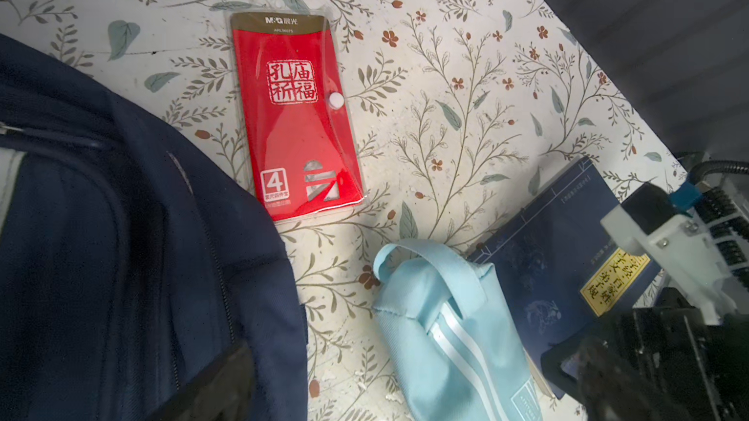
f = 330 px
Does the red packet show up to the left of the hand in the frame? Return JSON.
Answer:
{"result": true}
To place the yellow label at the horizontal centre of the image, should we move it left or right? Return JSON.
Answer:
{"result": "left"}
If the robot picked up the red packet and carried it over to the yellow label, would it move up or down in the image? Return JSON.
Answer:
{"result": "down"}
